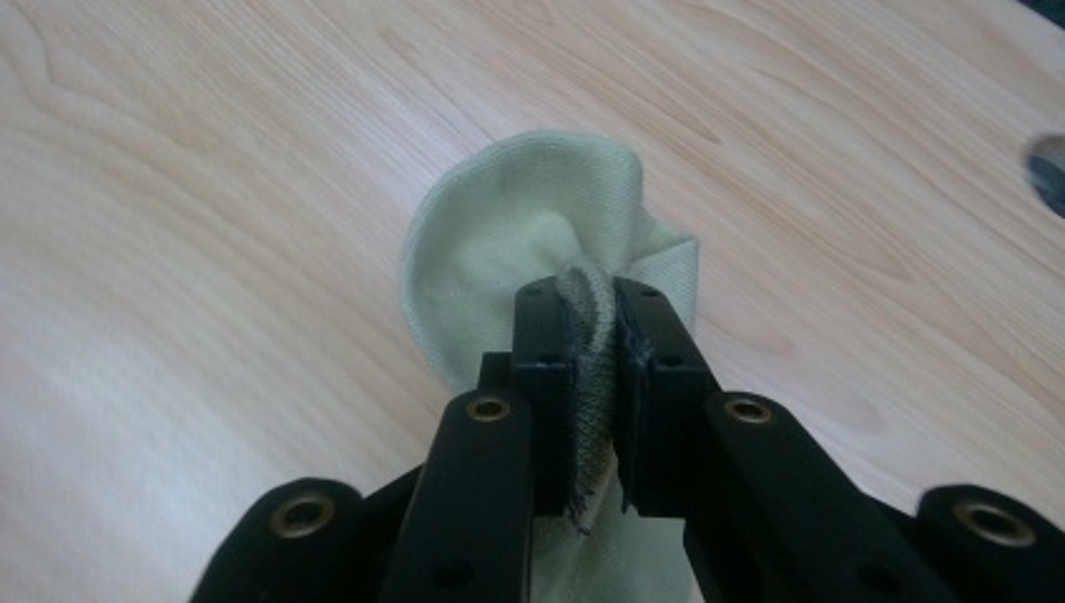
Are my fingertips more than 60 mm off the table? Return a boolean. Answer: True
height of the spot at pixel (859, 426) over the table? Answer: 0 mm
